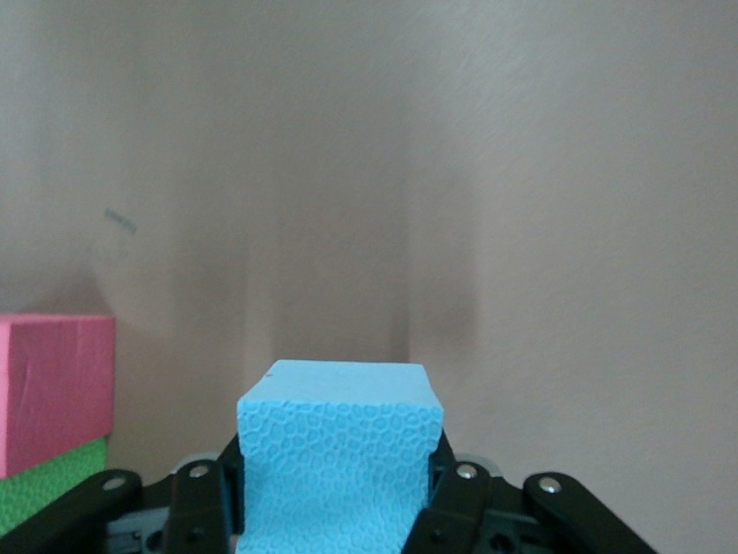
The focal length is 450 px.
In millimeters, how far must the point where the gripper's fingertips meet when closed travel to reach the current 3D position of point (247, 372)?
77

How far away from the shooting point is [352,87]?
8.54 inches

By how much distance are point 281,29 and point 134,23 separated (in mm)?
79

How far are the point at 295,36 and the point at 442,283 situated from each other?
0.465ft

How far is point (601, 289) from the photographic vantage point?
203 mm

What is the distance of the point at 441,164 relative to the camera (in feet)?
0.694

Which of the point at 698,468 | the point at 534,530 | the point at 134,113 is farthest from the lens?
the point at 134,113

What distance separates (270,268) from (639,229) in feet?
0.568

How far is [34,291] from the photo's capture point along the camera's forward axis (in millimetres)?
232

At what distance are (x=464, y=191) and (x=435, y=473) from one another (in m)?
0.131

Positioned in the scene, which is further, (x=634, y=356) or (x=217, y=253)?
(x=217, y=253)

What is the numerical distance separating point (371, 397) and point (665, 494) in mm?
163

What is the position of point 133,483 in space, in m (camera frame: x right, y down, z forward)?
(-0.058, 0.049, 0.108)

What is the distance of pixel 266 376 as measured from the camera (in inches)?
5.56

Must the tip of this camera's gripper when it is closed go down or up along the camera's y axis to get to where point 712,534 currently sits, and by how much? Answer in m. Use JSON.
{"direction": "down", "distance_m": 0.049}

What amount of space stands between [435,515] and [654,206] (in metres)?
0.180

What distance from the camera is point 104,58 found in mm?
231

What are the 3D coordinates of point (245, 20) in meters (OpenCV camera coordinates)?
(-0.064, -0.132, 0.223)

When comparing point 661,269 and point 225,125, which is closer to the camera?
point 661,269

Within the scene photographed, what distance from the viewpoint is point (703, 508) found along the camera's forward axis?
0.642 ft

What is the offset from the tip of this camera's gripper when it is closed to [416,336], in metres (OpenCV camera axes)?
(0.031, -0.037, 0.047)

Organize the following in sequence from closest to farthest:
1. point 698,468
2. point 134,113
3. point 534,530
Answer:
point 534,530 < point 698,468 < point 134,113

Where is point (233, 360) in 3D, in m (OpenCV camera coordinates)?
(-0.068, 0.039, 0.220)

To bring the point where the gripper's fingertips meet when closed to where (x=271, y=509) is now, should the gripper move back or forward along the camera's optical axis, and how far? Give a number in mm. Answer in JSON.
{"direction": "back", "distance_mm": 44}

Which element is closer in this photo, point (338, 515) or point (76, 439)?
point (338, 515)

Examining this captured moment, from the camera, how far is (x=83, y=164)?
0.231m

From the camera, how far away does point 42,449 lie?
0.606 ft
